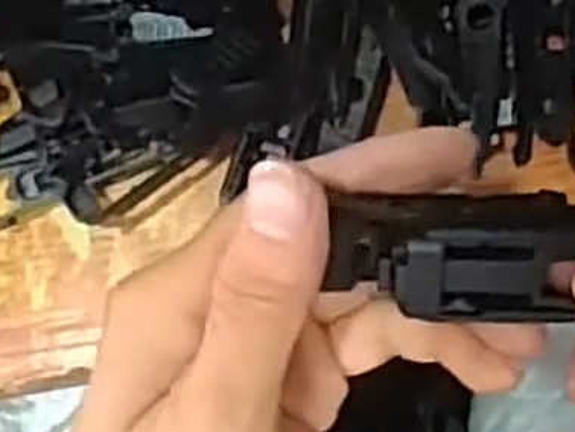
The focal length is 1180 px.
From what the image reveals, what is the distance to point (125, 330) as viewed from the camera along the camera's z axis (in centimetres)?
23.4

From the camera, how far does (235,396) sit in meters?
0.220

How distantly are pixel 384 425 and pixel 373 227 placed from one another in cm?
28.0

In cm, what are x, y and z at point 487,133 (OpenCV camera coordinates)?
(5.8, -2.4, 33.9)

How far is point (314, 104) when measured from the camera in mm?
340

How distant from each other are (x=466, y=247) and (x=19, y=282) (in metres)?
0.174

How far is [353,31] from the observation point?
0.340 metres

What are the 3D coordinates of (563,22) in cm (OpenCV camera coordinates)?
(7.8, -5.5, 33.2)

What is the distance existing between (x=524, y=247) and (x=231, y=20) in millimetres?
138

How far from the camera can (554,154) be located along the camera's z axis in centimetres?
35.6

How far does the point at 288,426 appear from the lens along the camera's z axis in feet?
0.887

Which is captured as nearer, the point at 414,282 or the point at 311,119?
the point at 414,282

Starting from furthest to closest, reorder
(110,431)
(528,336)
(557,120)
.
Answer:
1. (557,120)
2. (528,336)
3. (110,431)

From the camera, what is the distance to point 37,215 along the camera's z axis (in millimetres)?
362

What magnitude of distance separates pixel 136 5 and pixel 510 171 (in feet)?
0.400

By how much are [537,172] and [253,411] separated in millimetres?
167

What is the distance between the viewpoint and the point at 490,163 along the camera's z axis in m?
0.358

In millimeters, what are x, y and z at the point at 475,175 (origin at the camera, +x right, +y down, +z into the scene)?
(57, -12, 359)

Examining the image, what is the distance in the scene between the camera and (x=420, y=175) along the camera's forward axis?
25.3cm

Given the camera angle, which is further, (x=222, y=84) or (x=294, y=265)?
(x=222, y=84)

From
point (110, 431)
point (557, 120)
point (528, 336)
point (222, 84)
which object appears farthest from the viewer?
point (557, 120)

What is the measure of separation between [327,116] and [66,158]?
3.01 inches
